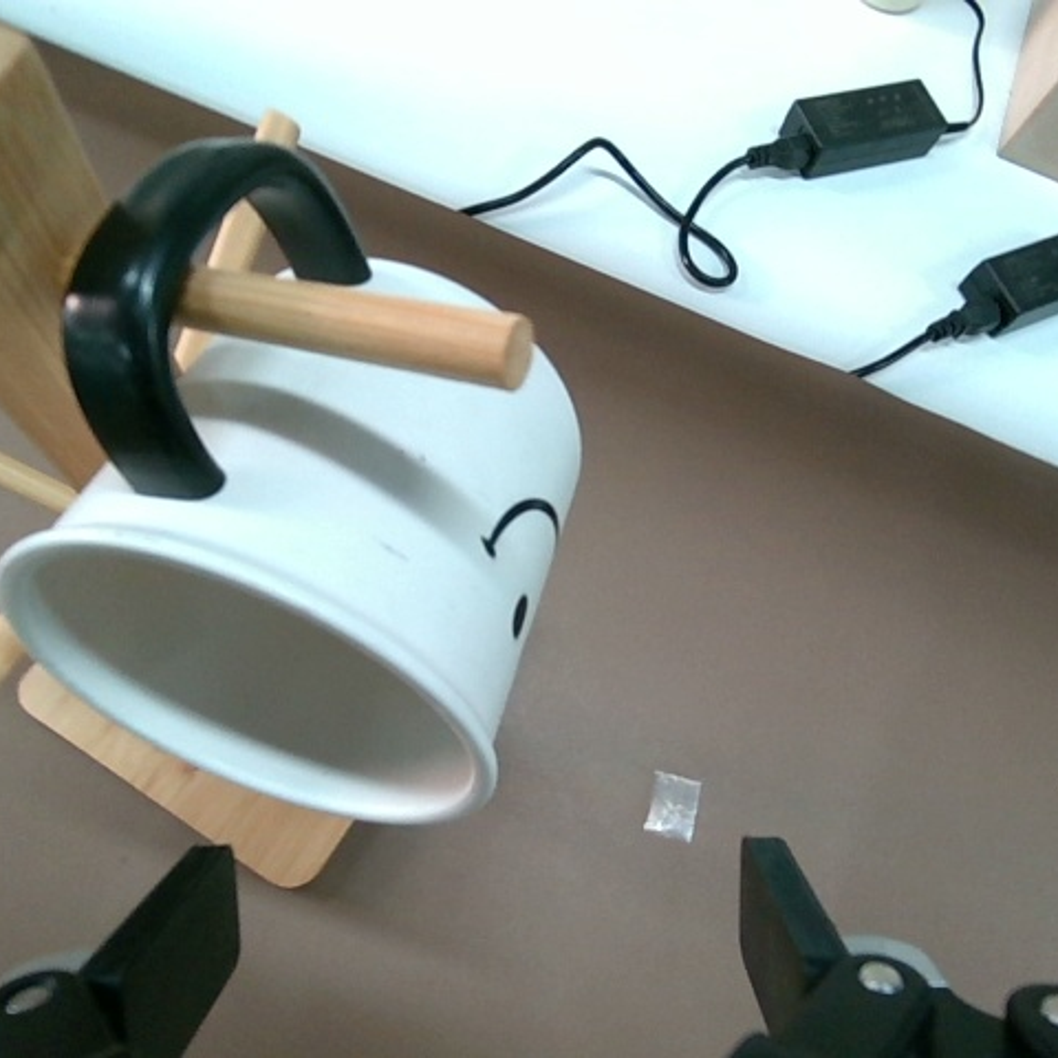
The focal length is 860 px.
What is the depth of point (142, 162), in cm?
50.1
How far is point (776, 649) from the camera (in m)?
0.45
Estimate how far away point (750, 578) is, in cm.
46.6
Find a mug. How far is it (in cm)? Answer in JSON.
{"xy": [292, 583], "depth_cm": 12.6}
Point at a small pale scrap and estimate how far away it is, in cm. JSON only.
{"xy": [675, 794], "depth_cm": 41.9}
